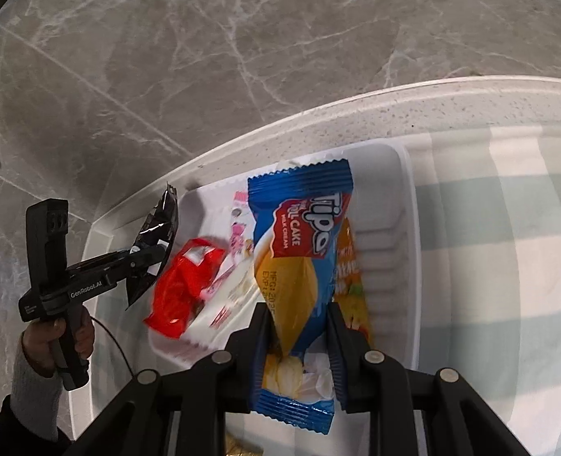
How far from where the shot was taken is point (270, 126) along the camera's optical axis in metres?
0.216

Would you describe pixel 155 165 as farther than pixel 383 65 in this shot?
Yes

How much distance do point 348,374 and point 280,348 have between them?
0.039 metres

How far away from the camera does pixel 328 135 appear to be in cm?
20.1

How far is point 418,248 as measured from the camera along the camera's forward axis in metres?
0.136

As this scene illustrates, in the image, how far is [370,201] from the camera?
0.635 feet

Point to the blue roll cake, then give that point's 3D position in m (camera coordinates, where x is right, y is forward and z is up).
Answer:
(300,257), at (0.009, 0.107, -0.013)

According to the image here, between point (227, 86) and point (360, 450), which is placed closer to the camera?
point (360, 450)

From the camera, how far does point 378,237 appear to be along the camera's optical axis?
180mm

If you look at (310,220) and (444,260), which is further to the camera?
(444,260)

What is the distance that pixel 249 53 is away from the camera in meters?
0.149

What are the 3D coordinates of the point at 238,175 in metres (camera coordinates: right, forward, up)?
(-0.044, 0.258, 0.055)

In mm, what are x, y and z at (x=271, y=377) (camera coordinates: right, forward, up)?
(-5, 100, -67)

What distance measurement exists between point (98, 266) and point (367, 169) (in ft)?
0.849

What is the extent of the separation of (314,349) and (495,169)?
0.632ft

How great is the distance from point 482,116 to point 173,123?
0.912 feet

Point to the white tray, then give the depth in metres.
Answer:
(407,248), 0.139 metres

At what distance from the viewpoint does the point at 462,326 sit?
123 millimetres

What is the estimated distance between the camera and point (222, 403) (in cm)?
6.1
